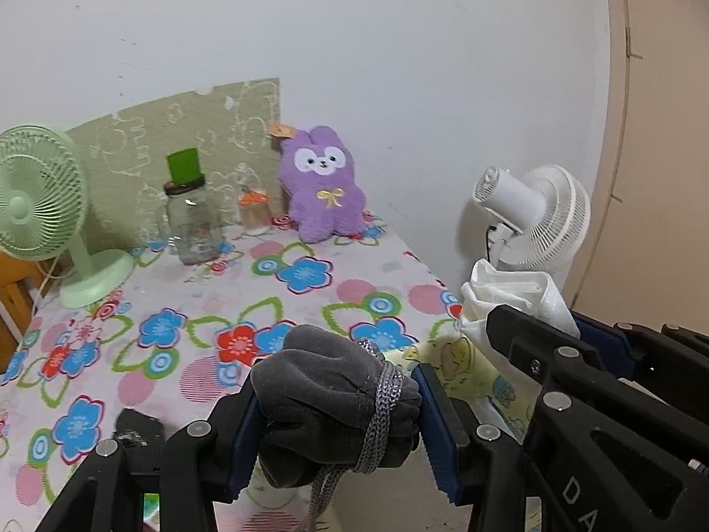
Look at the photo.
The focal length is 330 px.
[request] Between the purple plush at (315, 168) and the white fan at (541, 208), how far is it?
A. 189.8 centimeters
B. 121.5 centimeters
C. 77.8 centimeters
D. 49.8 centimeters
[reply] D. 49.8 centimeters
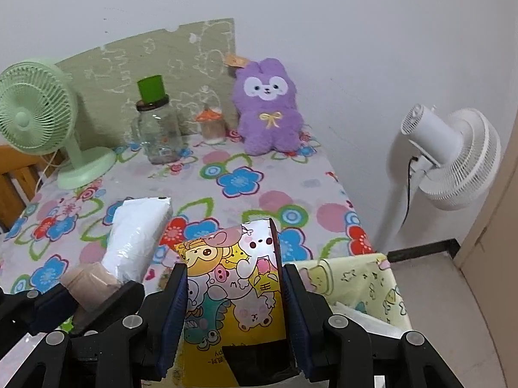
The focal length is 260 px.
[request] Between the purple plush bunny at (263, 92) and the green fan at (33, 96), how far is it?
A. 45.9 centimeters
B. 31.6 centimeters
C. 66.5 centimeters
D. 21.8 centimeters
[reply] A. 45.9 centimeters
